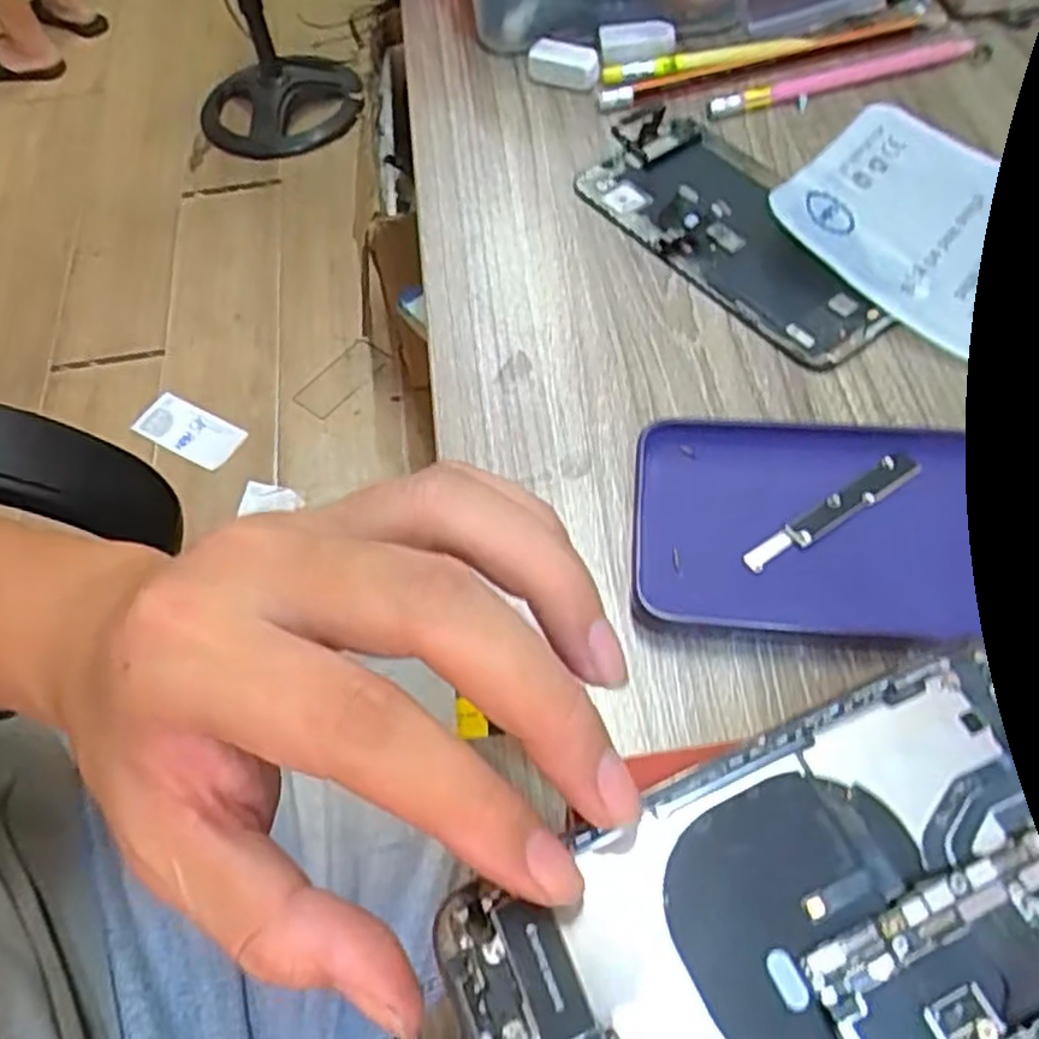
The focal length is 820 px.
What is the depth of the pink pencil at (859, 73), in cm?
36.1
